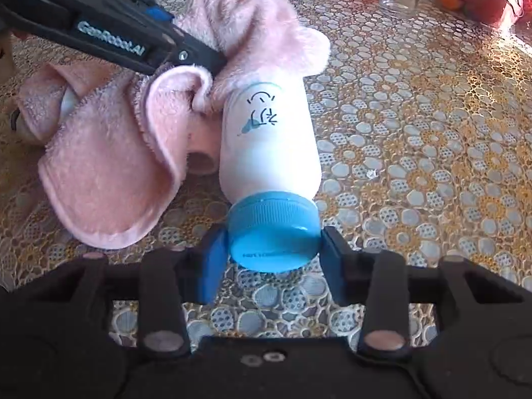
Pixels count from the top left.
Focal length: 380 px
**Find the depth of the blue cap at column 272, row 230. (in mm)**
129 millimetres

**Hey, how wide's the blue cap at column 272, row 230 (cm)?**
3.4 centimetres

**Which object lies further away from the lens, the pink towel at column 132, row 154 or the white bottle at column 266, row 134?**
the pink towel

